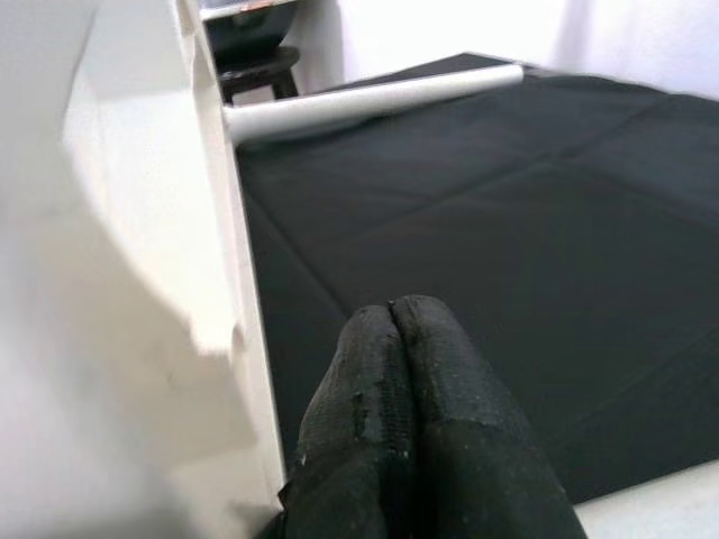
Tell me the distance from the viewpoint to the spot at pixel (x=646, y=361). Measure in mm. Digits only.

291

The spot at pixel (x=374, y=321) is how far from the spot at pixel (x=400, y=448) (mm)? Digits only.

26

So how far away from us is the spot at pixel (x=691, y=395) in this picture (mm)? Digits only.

266

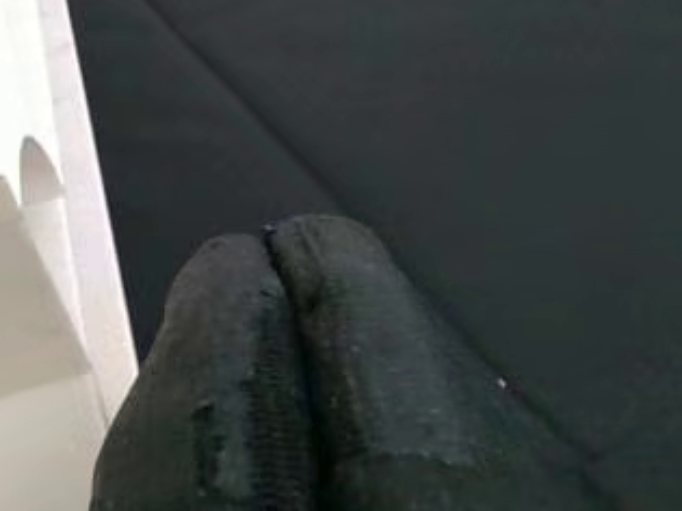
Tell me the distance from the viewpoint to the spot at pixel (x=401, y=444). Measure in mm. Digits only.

65

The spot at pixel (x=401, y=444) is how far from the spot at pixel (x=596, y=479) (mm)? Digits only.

217

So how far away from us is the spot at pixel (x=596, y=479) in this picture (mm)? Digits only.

267

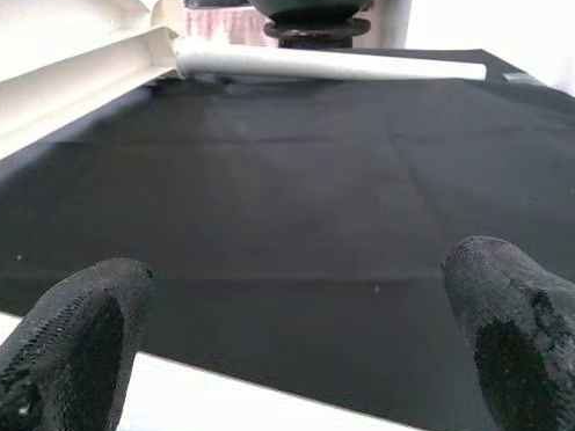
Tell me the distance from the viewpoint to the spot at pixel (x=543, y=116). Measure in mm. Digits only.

536

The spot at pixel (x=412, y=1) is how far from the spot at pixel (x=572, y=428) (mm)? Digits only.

1259

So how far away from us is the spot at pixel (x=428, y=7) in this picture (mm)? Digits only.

1054

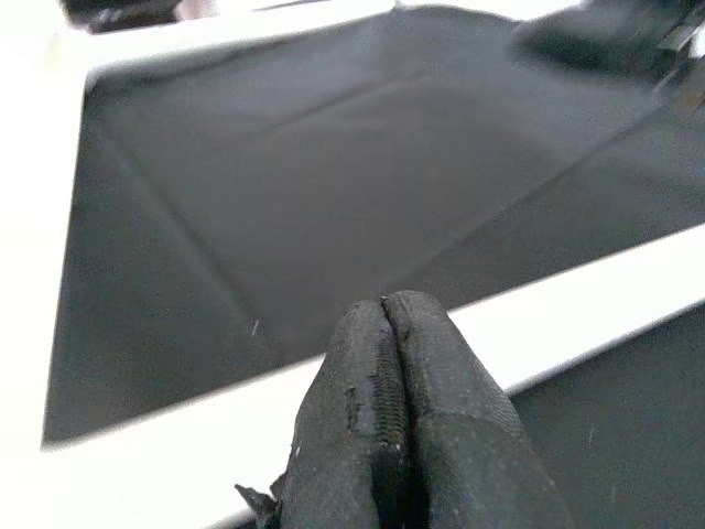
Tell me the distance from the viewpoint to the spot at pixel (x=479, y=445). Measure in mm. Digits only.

59

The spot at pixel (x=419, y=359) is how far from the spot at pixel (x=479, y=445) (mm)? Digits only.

17

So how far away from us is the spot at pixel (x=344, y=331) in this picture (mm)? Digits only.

80

